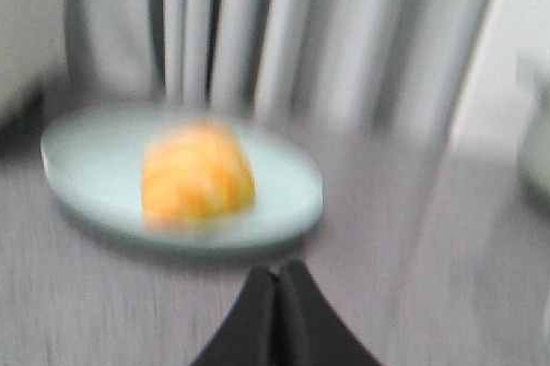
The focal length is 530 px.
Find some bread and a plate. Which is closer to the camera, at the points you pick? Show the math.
Bread: pixel (198, 174), depth ≈ 36.5 cm
Plate: pixel (287, 197), depth ≈ 43.9 cm
Compare the depths: 36.5 < 43.9
Closer to the camera: bread
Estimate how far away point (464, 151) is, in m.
0.73
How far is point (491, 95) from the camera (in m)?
0.67
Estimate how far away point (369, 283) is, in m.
0.36
